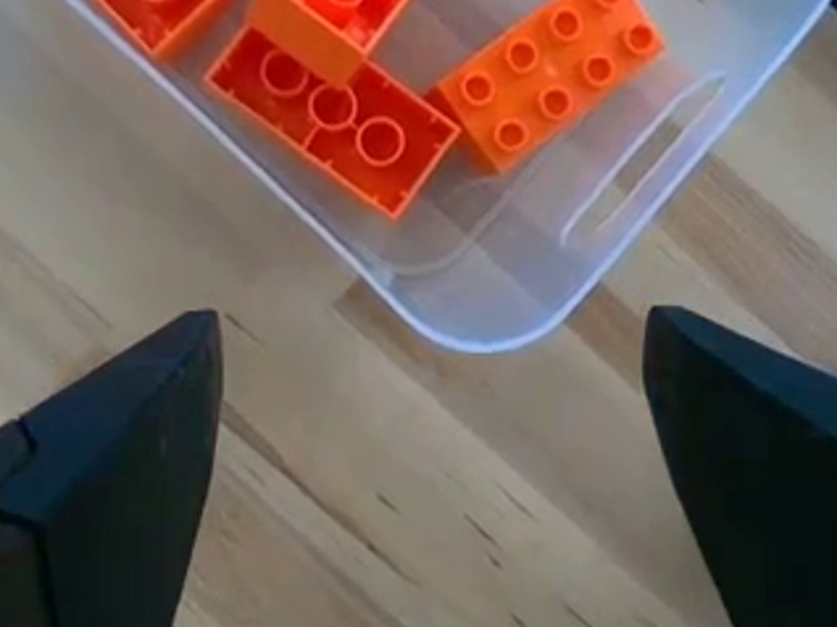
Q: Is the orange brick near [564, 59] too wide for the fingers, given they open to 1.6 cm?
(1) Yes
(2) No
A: (1)
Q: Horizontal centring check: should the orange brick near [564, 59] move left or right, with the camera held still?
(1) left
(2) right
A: (1)
